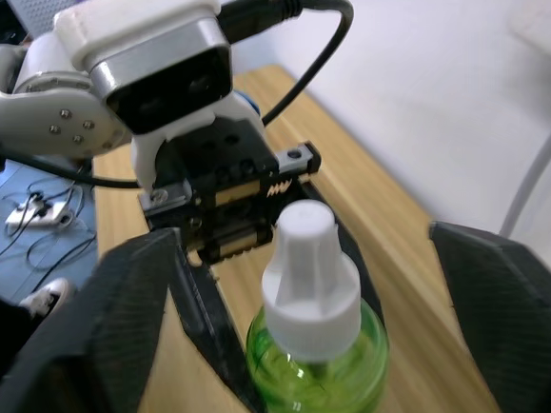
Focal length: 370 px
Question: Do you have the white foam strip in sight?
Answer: no

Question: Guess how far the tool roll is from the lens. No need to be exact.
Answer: not in frame

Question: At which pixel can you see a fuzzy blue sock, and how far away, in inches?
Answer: no fuzzy blue sock visible

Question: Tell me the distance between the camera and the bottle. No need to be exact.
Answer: 4 inches

